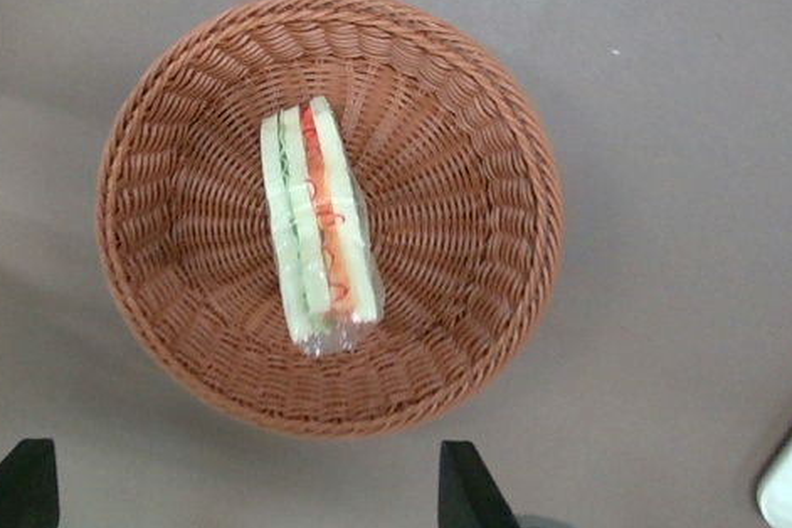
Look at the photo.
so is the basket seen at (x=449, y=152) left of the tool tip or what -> No
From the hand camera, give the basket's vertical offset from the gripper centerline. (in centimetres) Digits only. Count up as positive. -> 6.5
